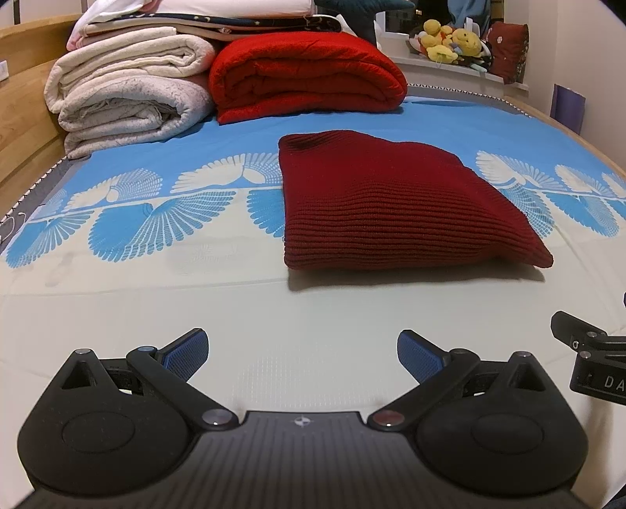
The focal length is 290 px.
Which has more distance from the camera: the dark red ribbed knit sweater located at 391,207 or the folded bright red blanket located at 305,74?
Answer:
The folded bright red blanket.
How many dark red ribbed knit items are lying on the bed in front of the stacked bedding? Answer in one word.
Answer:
One
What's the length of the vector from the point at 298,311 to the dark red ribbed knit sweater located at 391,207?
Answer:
Around 137 millimeters.
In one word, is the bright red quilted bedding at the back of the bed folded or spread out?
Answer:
Folded
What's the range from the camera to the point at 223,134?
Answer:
Around 672 millimeters.
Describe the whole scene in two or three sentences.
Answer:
A black two-fingered gripper points toward a bed covered with a white and blue sheet with a fan-like pattern. A dark red ribbed knit item lies near the middle, with folded bedding stacked behind it. Yellow plush toys sit in the background.
